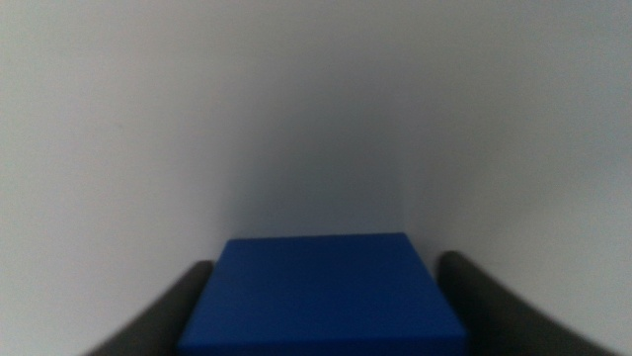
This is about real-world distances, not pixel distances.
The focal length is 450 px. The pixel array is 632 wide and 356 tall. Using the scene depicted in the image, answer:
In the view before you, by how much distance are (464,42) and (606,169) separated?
0.189 ft

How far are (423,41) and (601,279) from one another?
0.09 m

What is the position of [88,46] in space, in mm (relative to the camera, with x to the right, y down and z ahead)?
(-63, -36, 122)

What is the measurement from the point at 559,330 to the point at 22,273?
143 mm

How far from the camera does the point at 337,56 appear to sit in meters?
0.12

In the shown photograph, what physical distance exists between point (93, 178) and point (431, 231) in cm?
10.0

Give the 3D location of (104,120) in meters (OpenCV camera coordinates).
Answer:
(-0.061, -0.017, 0.126)

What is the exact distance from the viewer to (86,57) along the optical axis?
0.12 meters

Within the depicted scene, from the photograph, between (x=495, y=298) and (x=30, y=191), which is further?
(x=30, y=191)

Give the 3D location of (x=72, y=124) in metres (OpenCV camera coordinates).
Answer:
(-0.070, -0.016, 0.126)

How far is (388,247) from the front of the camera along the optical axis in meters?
0.13

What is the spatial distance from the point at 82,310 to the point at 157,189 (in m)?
0.05

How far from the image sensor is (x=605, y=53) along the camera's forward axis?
126 mm

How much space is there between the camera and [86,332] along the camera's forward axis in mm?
139

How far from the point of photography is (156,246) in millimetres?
134

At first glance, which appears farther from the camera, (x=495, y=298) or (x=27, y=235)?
(x=27, y=235)

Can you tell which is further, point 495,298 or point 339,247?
point 339,247

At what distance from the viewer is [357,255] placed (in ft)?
0.40

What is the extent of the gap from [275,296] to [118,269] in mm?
60

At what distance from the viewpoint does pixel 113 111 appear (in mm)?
126

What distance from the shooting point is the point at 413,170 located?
131mm
